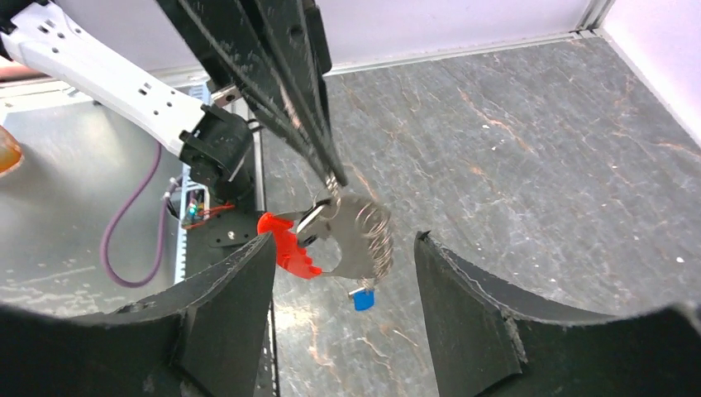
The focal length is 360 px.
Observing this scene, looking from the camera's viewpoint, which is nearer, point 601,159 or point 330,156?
point 330,156

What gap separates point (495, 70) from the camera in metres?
0.68

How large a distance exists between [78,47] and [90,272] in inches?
11.67

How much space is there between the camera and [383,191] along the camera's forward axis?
1.805 feet

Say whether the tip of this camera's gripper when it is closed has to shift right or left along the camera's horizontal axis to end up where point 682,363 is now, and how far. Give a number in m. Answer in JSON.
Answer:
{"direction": "right", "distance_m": 0.034}

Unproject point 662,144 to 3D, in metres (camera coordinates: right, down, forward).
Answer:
(0.513, -0.090, 0.579)

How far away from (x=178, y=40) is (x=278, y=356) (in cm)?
59.5

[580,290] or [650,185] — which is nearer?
[580,290]

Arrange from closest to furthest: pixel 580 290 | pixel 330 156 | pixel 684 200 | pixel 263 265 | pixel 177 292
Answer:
pixel 177 292
pixel 263 265
pixel 330 156
pixel 580 290
pixel 684 200

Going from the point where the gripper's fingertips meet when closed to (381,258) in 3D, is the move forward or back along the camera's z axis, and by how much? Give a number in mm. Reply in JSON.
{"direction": "forward", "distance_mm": 70}

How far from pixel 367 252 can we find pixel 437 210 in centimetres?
33.7

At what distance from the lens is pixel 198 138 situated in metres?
0.42

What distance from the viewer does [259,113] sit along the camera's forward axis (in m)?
0.22

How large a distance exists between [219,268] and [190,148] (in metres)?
0.36

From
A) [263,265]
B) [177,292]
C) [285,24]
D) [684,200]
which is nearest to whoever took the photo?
[177,292]

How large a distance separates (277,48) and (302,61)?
0.044ft

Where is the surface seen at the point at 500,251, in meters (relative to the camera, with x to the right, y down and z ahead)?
(0.211, 0.071, 0.495)

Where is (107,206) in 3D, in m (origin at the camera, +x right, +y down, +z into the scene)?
(-0.374, 0.010, 0.549)

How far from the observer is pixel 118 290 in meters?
0.48

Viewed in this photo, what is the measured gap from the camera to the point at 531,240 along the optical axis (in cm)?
50.1

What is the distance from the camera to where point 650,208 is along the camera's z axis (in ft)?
1.71

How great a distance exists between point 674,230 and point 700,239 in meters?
0.03

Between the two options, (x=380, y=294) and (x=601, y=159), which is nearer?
(x=380, y=294)

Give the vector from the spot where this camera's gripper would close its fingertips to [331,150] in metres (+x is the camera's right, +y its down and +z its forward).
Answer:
(-0.008, -0.043, 0.042)

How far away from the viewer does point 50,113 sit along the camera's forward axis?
0.65 metres

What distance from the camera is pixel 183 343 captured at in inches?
2.60

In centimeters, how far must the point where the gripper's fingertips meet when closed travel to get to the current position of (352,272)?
7.9
